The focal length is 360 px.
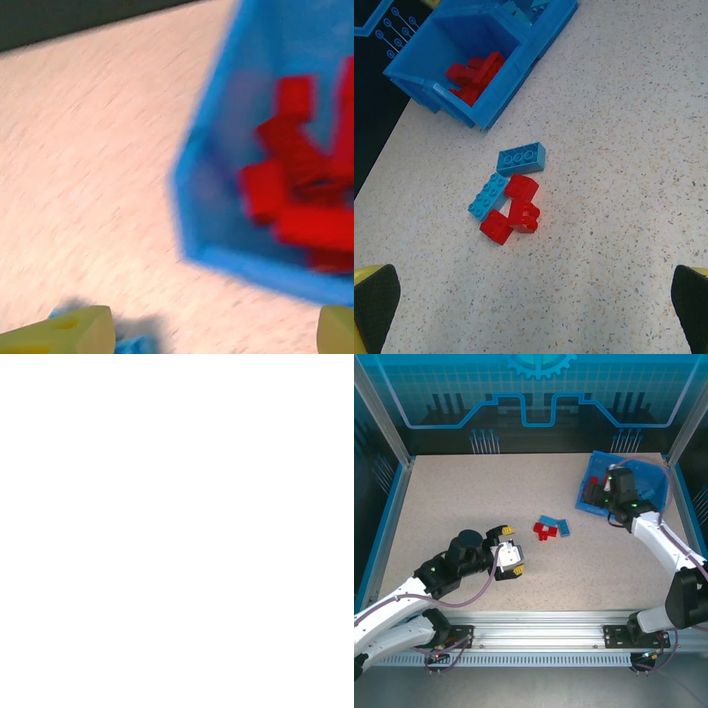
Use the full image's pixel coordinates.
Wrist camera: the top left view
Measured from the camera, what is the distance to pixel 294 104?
0.302 metres

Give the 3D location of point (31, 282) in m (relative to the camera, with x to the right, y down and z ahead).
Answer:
(-0.137, 0.100, 0.347)

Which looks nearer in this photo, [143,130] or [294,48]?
[294,48]

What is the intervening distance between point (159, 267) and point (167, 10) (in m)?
0.310

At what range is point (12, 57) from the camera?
511mm

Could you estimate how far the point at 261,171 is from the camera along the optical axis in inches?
10.72

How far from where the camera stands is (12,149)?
0.433 metres

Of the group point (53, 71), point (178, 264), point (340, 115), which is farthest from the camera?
point (53, 71)

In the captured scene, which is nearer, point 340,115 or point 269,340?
point 269,340

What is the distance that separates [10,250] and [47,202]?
0.194 ft

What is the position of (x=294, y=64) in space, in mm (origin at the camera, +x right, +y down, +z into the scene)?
(110, -105, 329)

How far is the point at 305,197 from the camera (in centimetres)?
26.4

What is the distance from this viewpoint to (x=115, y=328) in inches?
11.75

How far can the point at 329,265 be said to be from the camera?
0.787 feet

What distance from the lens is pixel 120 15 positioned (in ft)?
1.508

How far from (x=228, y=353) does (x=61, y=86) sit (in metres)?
0.354

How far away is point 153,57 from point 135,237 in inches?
8.29
